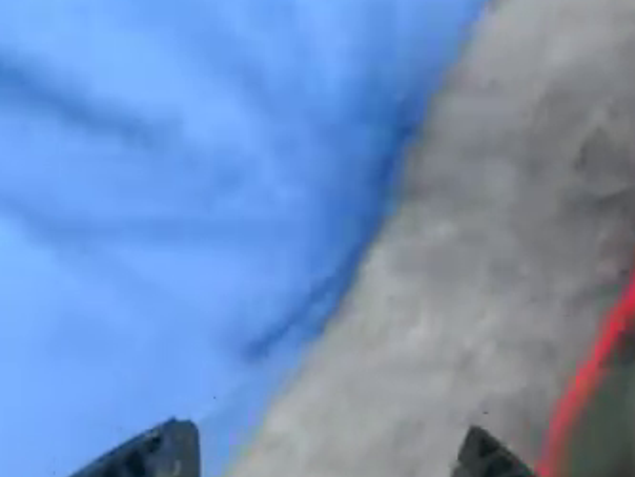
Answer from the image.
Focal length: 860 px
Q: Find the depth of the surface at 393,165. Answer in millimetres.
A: 177
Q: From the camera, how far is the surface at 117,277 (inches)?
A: 7.0
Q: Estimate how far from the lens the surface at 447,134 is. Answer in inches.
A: 7.0
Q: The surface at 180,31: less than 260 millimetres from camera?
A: Yes.
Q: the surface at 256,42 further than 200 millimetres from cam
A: No.
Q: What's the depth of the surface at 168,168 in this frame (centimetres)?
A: 17.3
